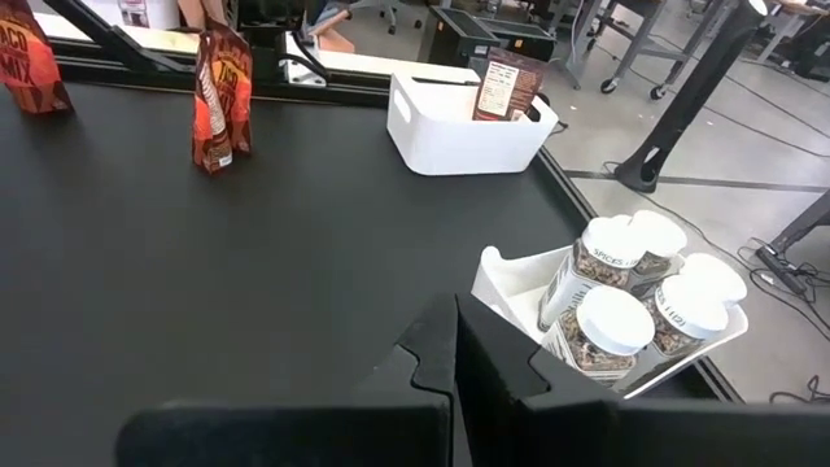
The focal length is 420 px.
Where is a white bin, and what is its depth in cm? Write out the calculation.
Pixel: (450, 144)
Edge pixels: (387, 121), (543, 143)
Apparent span = sqrt((543 - 387)^2 + (143 - 121)^2) = 158 px
True span ≈ 20.5 cm
Distance = focal length * true span / apparent span = 420 * 20.5 / 158 = 54.5 cm
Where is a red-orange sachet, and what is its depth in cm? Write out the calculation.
Pixel: (223, 56)
Edge pixels: (220, 169), (224, 26)
Apparent span = sqrt((224 - 220)^2 + (169 - 26)^2) = 143 px
True span ≈ 13.8 cm
Distance = focal length * true span / apparent span = 420 * 13.8 / 143 = 40.5 cm
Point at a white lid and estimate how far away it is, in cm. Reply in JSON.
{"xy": [615, 319], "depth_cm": 26.0}
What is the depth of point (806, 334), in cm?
167.5
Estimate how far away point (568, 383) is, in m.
0.061
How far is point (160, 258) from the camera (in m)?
0.347
